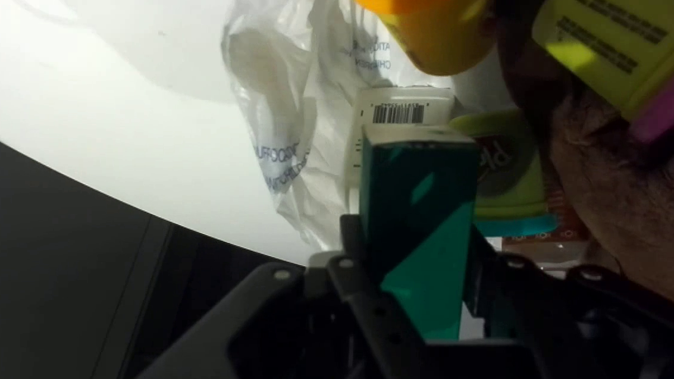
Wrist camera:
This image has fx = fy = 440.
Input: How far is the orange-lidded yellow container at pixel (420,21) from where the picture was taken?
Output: 14.1 centimetres.
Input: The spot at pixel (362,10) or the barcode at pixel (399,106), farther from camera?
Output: The barcode at pixel (399,106).
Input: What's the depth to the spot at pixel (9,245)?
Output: 105.9 centimetres.
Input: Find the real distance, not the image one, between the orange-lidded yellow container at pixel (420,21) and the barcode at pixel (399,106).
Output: 9.0 centimetres.
